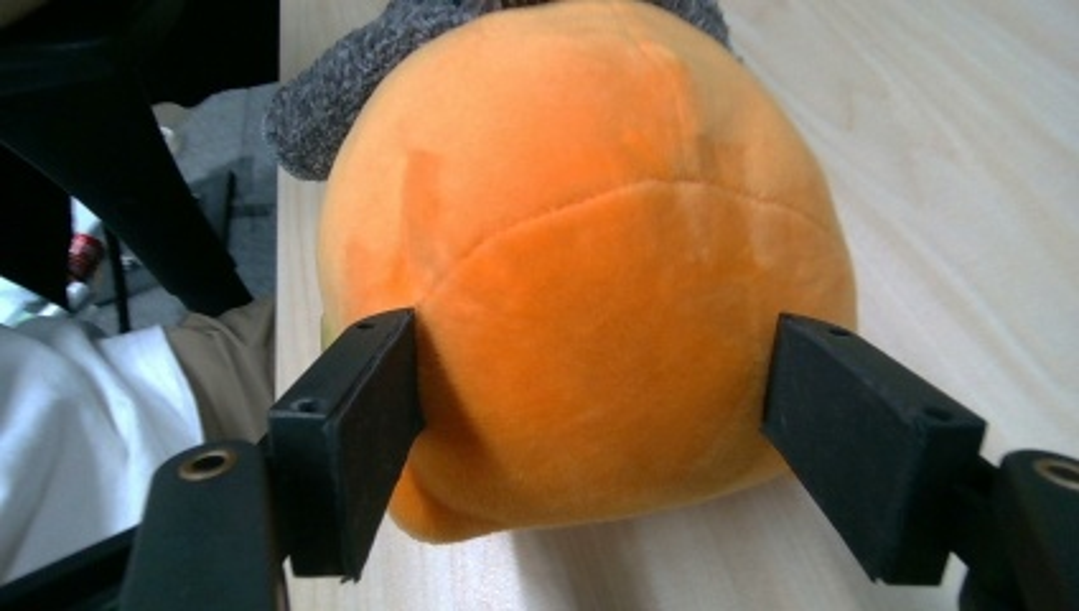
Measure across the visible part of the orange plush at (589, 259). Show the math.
Real span ~ 9.4 cm
Endpoints: (324, 296), (838, 225)
Span in pixels = sqrt((838 - 324)**2 + (296 - 225)**2) = 519 px
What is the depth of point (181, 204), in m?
0.415
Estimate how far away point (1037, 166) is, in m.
0.189
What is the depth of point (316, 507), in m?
0.064
